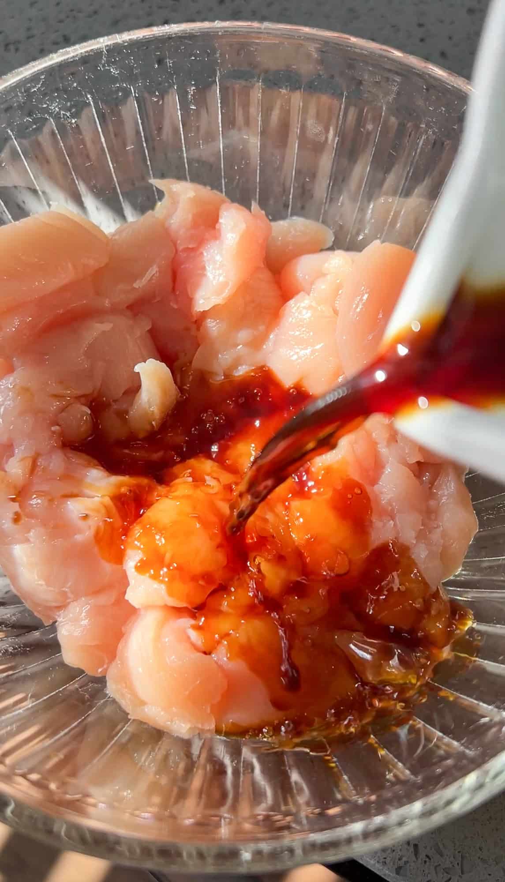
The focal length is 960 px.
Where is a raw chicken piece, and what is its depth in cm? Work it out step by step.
Pixel: (408, 495)
Edge pixels: (351, 433), (462, 556)
Apparent size = √((462 - 351)² + (556 - 433)²) = 166 px
Actual size ≈ 5.0 cm
Depth = focal length × actual size / apparent size = 960 × 5.0 / 166 = 28.9 cm
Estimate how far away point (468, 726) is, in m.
0.264
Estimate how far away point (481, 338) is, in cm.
23.0
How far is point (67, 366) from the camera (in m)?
0.296
